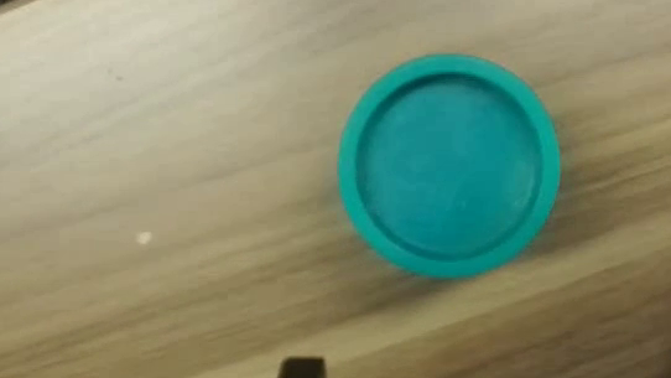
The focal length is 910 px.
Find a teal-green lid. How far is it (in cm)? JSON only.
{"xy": [448, 171], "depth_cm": 21.2}
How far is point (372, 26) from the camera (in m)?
0.26
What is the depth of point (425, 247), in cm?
21.4
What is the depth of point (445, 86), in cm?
20.8
